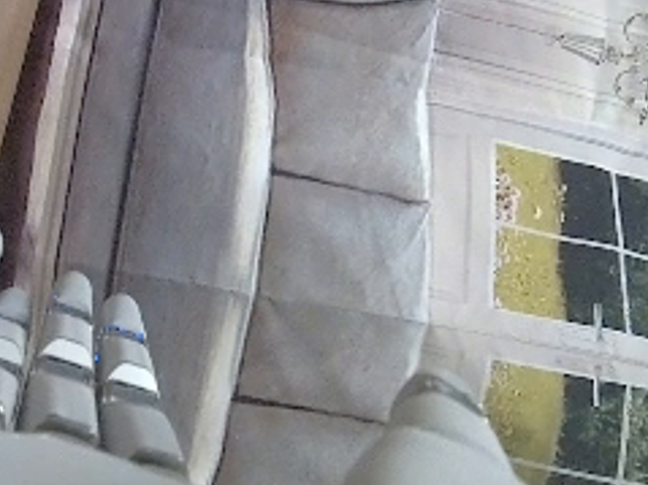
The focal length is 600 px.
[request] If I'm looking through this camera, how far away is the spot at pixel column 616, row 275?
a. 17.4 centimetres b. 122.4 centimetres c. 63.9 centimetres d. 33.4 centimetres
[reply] c
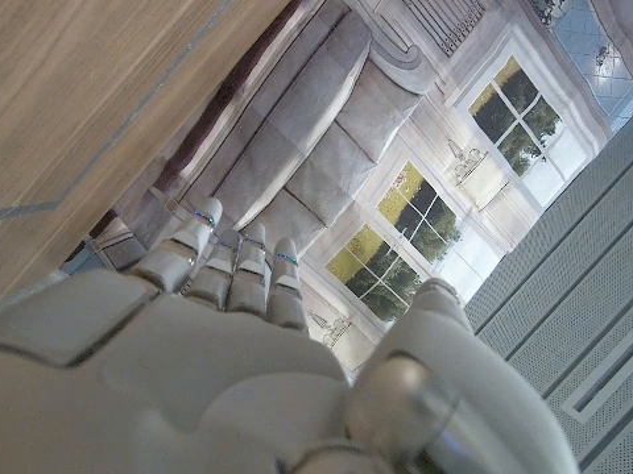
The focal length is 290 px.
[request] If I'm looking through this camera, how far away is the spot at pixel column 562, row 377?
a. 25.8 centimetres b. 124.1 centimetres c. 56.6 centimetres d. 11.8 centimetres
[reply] b
